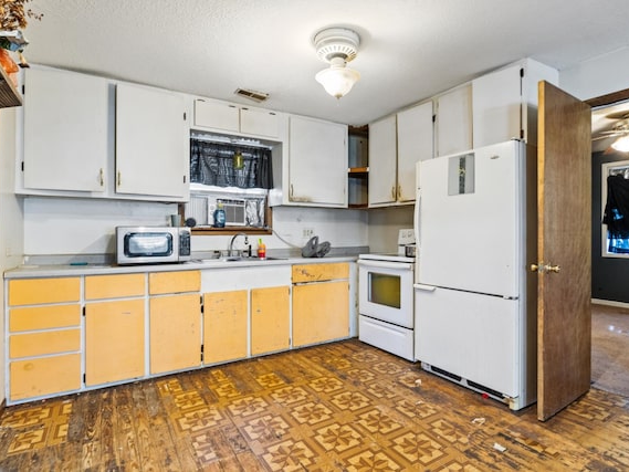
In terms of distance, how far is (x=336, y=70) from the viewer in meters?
2.31

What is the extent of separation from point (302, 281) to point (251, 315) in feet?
1.92

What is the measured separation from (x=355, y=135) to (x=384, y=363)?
2693mm

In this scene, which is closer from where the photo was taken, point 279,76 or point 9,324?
point 9,324

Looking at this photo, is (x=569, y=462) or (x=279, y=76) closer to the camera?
(x=569, y=462)

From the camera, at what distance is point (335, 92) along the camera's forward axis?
94.2 inches

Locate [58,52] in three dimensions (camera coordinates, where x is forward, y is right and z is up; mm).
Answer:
(2529, -1759, 1262)

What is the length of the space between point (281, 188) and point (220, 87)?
1.09 m

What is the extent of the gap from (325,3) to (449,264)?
1.90 m

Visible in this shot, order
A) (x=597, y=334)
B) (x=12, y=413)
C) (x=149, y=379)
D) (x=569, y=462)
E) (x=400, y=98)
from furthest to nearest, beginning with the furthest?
1. (x=597, y=334)
2. (x=400, y=98)
3. (x=149, y=379)
4. (x=12, y=413)
5. (x=569, y=462)

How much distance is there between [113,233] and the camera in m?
3.17

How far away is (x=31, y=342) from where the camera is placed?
8.01 feet

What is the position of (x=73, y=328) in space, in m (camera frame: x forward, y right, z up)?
(2.55, -1.67, -0.64)

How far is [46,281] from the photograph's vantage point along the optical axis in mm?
2472

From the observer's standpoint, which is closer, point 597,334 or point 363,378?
point 363,378

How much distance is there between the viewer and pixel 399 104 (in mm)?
3505

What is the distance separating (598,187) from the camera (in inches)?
220

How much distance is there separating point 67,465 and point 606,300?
694 centimetres

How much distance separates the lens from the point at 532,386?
2.35 m

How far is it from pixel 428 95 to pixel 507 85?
78 centimetres

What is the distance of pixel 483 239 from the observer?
95.6 inches

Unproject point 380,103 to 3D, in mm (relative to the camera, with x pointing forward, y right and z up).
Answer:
(3462, 646, 1284)

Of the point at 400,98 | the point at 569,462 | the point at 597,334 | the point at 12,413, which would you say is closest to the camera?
the point at 569,462
